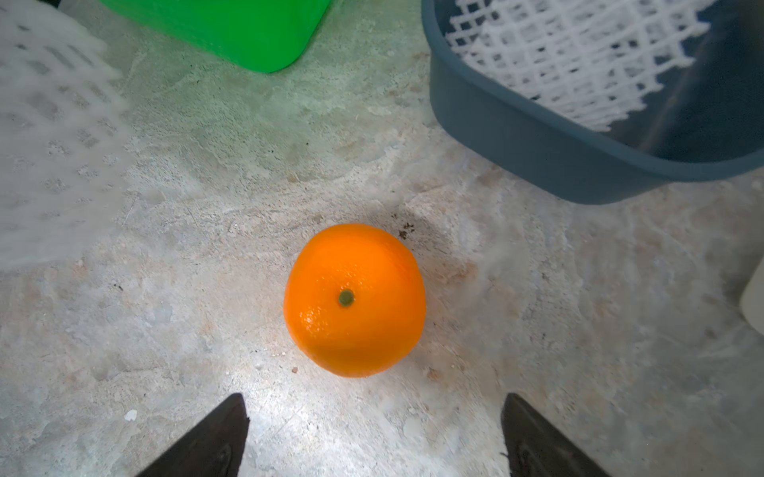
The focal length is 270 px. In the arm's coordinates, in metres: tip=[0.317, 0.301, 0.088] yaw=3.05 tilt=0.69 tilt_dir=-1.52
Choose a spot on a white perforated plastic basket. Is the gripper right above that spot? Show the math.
White perforated plastic basket: pixel (65, 158)
Where the gripper would land: (386, 366)
Offset right in the image ≈ -0.275 m
Offset up in the image ≈ 0.150 m
Image right, in the arm's axes = (cos(yaw), sin(yaw)) = (cos(3.05), sin(3.05)) = (-0.996, 0.091)
Image up, in the arm's axes = (-sin(yaw), cos(yaw)) = (-0.091, -0.996)
Move = offset right × image right + offset up × image up = -0.275 × (-0.996, 0.091) + 0.150 × (-0.091, -0.996) = (0.260, -0.174) m
Target = tip + move = (0.317, 0.301) + (0.260, -0.174) = (0.577, 0.127) m
Length of the move = √(0.260² + (-0.174)²) = 0.313 m
Lined up (within 0.02 m)? 0.313 ≥ 0.02, so no
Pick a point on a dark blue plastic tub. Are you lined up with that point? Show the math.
Dark blue plastic tub: pixel (587, 166)
Where the gripper would land: (386, 366)
Offset right in the image ≈ 0.100 m
Offset up in the image ≈ 0.095 m
Image right, in the arm's axes = (cos(yaw), sin(yaw)) = (cos(3.05), sin(3.05)) = (-0.996, 0.091)
Image up, in the arm's axes = (-sin(yaw), cos(yaw)) = (-0.091, -0.996)
Move = offset right × image right + offset up × image up = 0.100 × (-0.996, 0.091) + 0.095 × (-0.091, -0.996) = (-0.108, -0.086) m
Target = tip + move = (0.317, 0.301) + (-0.108, -0.086) = (0.209, 0.215) m
Length of the move = √((-0.108)² + (-0.086)²) = 0.138 m
Lined up (within 0.02 m)? 0.138 ≥ 0.02, so no
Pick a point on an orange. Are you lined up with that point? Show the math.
Orange: pixel (354, 297)
Where the gripper would land: (386, 366)
Offset right in the image ≈ -0.010 m
Offset up in the image ≈ 0.036 m
Image right, in the arm's axes = (cos(yaw), sin(yaw)) = (cos(3.05), sin(3.05)) = (-0.996, 0.091)
Image up, in the arm's axes = (-sin(yaw), cos(yaw)) = (-0.091, -0.996)
Move = offset right × image right + offset up × image up = -0.010 × (-0.996, 0.091) + 0.036 × (-0.091, -0.996) = (0.007, -0.037) m
Target = tip + move = (0.317, 0.301) + (0.007, -0.037) = (0.324, 0.264) m
Length of the move = √(0.007² + (-0.037)²) = 0.038 m
Lined up (within 0.02 m)? 0.038 ≥ 0.02, so no
